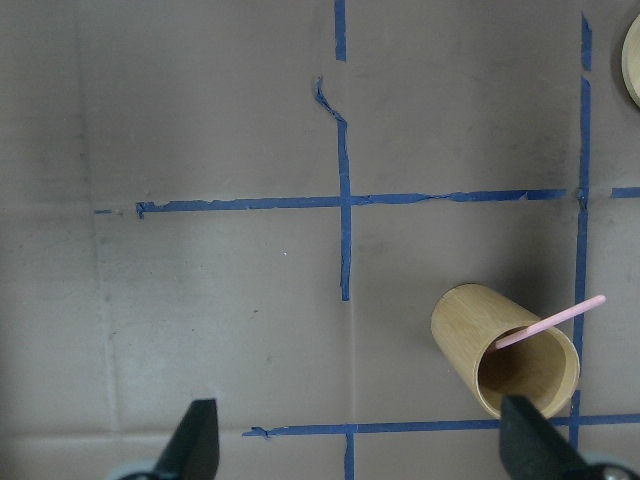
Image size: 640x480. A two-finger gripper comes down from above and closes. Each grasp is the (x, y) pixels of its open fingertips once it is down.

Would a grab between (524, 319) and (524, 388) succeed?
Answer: No

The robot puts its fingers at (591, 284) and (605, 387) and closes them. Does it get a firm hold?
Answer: No

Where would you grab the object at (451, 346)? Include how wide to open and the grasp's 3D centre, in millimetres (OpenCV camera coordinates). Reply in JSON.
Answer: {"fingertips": [[520, 300], [528, 406]], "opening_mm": 90, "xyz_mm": [161, 95, 374]}

